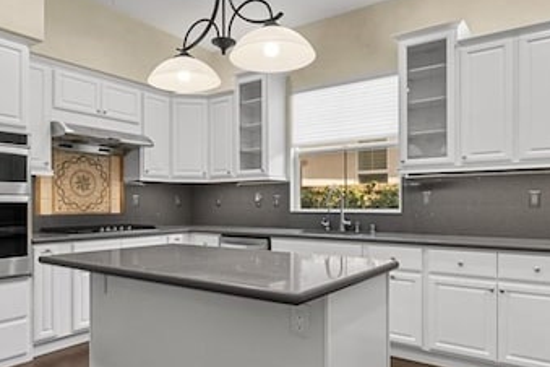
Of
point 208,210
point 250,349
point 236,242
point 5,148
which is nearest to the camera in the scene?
point 250,349

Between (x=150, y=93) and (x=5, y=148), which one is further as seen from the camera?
(x=150, y=93)

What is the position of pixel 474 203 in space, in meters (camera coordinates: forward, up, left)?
(3.76, -0.18, -1.68)

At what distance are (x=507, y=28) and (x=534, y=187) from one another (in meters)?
1.31

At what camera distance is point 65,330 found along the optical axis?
12.2ft

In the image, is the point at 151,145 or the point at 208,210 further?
the point at 208,210

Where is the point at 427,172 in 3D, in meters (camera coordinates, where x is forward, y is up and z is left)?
(3.68, 0.08, -1.25)

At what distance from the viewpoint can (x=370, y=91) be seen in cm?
442

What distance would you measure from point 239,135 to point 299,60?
9.25ft

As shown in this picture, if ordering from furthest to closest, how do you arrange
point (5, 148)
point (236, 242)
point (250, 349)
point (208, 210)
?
1. point (208, 210)
2. point (236, 242)
3. point (5, 148)
4. point (250, 349)

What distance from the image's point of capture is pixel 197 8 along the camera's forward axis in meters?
4.61

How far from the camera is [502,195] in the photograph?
3642mm

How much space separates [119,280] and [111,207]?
104 inches

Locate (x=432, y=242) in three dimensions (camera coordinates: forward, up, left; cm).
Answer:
(329, -45, -116)

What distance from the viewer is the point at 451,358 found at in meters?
3.25

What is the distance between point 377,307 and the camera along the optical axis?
6.69 ft

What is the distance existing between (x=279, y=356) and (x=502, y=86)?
2712 mm

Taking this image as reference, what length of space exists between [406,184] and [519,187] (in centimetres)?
93

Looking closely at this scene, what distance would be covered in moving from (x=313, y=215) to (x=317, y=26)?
2000 millimetres

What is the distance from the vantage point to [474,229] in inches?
147

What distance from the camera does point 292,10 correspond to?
4603mm

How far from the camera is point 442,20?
159 inches

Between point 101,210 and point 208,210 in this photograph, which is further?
point 208,210
